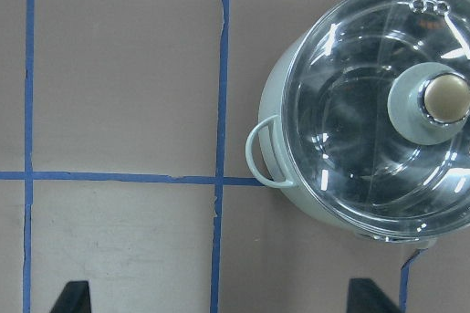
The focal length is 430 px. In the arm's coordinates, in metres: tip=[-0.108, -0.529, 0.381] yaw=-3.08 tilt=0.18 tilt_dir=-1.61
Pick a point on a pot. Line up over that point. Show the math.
Pot: pixel (275, 109)
Where the gripper would land: (198, 210)
Gap right in the picture ≈ 0.074 m
Gap up in the picture ≈ 0.107 m
Picture right, in the arm's axes = (cos(yaw), sin(yaw)) = (cos(-3.08), sin(-3.08)) = (-0.998, -0.062)
Picture up, in the arm's axes = (-sin(yaw), cos(yaw)) = (0.062, -0.998)
Move = gap right × picture right + gap up × picture up = 0.074 × (-0.998, -0.062) + 0.107 × (0.062, -0.998) = (-0.067, -0.111) m
Goal = tip + move = (-0.108, -0.529) + (-0.067, -0.111) = (-0.175, -0.640) m
Length of the move = √((-0.067)² + (-0.111)²) = 0.130 m
Lined up to begin with (within 0.02 m)? 0.130 ≥ 0.02, so no
